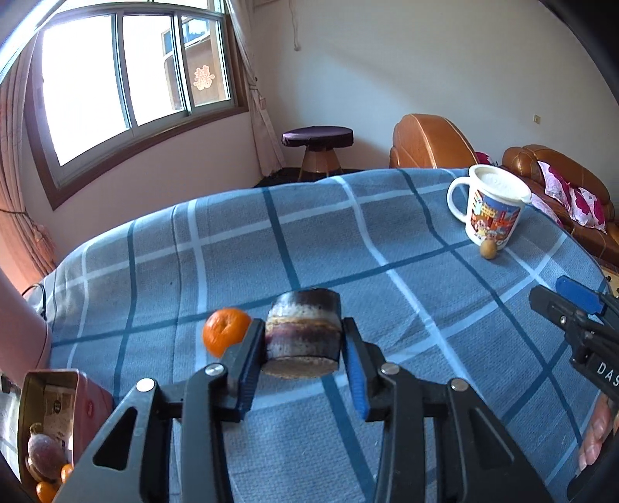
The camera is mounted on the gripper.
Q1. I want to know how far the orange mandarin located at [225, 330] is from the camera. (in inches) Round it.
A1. 7 in

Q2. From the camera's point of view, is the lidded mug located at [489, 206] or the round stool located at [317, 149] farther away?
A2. the round stool

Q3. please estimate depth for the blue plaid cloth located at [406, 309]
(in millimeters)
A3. 208 mm

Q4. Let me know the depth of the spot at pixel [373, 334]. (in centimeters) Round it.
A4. 19 cm

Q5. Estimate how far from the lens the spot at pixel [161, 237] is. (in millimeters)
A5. 274 mm

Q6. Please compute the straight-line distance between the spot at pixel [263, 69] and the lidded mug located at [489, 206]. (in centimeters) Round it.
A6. 249 cm

